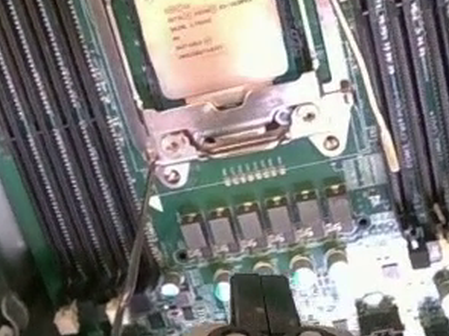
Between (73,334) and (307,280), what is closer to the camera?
(307,280)

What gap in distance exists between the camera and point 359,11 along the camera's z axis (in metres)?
0.182

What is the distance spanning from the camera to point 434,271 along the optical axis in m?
0.219

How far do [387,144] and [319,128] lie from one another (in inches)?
0.92

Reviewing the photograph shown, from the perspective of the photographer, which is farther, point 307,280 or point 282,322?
point 307,280

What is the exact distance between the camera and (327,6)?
0.183 m

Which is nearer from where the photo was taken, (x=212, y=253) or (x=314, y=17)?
(x=314, y=17)

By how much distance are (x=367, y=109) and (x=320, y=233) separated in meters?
0.048

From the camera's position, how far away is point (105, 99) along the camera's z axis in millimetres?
204

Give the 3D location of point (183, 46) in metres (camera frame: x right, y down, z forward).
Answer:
(-0.013, -0.039, 0.187)

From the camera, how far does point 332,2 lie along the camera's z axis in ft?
0.598

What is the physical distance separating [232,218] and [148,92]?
0.054 meters

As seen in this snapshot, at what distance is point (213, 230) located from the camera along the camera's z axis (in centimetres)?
21.3

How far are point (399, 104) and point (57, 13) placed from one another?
4.54 inches

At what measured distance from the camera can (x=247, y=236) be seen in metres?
0.213

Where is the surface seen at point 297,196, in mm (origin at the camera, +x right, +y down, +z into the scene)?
(25, 10, 208)

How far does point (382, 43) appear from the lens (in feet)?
0.611
